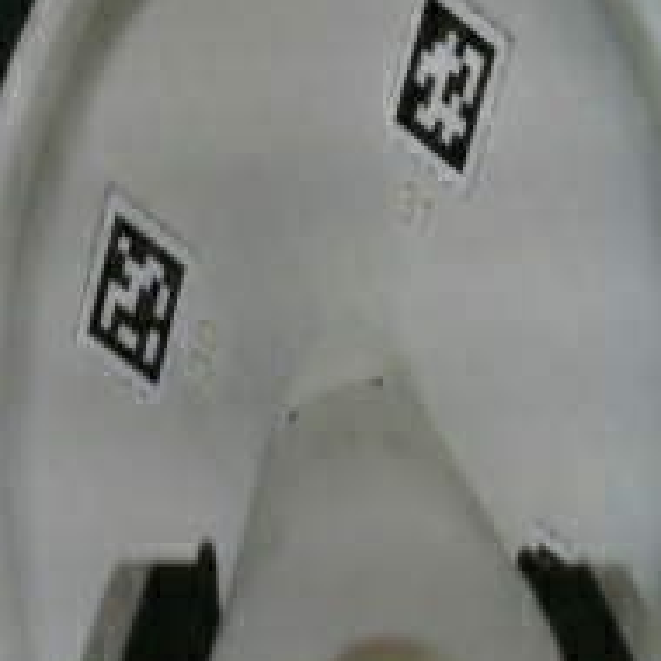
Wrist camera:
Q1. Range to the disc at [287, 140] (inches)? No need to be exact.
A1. 6 in

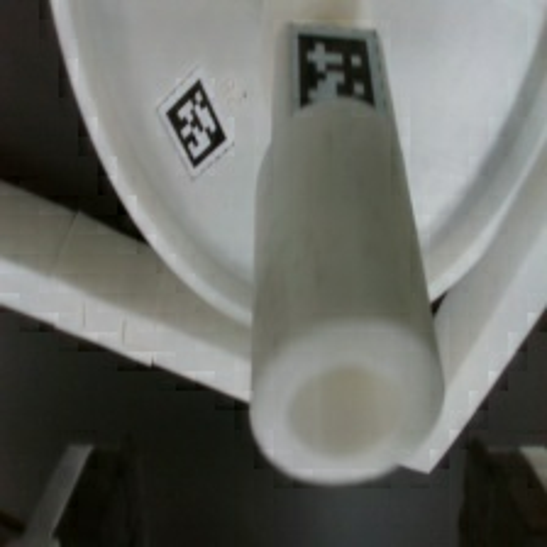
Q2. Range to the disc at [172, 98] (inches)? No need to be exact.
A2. 7 in

